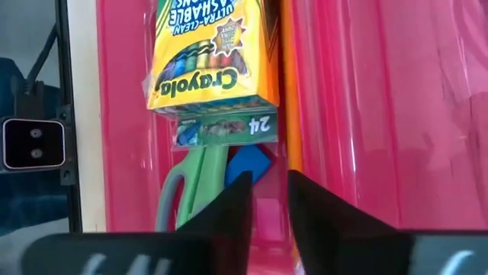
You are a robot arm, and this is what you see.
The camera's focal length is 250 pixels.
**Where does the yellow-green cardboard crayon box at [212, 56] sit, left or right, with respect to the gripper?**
left

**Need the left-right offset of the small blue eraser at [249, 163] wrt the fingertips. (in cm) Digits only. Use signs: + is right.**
-1.0

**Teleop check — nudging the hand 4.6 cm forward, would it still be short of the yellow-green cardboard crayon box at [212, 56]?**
No.

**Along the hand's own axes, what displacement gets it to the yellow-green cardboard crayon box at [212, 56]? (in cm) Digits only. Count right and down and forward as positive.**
(-2.8, -5.0, 2.8)

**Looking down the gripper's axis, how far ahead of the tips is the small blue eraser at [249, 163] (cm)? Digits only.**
3.0

